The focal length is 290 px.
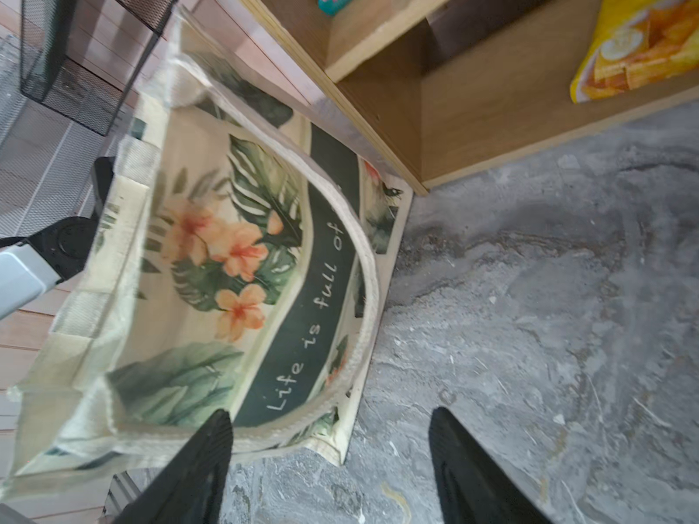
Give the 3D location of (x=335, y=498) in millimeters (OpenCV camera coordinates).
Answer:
(-15, 215, 287)

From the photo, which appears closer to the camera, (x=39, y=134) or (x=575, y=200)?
(x=575, y=200)

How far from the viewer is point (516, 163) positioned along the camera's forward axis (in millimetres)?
278

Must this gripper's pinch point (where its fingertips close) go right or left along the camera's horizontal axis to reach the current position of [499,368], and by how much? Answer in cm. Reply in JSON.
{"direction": "right", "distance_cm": 12.3}

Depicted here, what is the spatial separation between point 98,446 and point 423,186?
0.307 meters

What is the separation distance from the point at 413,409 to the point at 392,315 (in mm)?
84

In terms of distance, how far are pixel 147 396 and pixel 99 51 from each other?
2.373ft

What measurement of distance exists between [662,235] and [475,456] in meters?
0.225

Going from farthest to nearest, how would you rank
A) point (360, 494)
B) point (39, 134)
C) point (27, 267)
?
1. point (39, 134)
2. point (27, 267)
3. point (360, 494)

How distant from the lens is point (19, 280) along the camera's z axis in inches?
11.64

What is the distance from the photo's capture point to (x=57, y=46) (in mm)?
426

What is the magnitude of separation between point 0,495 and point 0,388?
2.183 ft

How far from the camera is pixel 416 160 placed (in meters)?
0.312

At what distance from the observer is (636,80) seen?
0.694 feet

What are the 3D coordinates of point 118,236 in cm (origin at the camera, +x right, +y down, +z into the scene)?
(-21.5, -2.2, 25.6)

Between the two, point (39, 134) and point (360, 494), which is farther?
point (39, 134)

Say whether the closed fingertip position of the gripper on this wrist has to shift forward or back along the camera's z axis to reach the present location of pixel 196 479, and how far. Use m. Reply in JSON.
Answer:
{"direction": "back", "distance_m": 0.027}

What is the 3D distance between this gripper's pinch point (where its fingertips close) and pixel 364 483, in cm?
23.0

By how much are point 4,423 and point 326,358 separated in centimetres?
73.1

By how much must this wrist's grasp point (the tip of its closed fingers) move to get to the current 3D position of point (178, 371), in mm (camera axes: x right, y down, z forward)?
(-91, 11, 70)

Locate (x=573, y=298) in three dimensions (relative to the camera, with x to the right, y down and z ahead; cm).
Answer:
(15.9, 2.4, 22.3)

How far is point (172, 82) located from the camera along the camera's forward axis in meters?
0.144

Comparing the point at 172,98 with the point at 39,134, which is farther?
the point at 39,134

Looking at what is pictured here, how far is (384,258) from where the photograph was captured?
0.328 metres

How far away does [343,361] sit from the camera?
252 mm

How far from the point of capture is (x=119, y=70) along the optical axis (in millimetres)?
574

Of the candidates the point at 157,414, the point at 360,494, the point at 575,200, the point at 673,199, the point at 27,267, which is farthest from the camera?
the point at 27,267
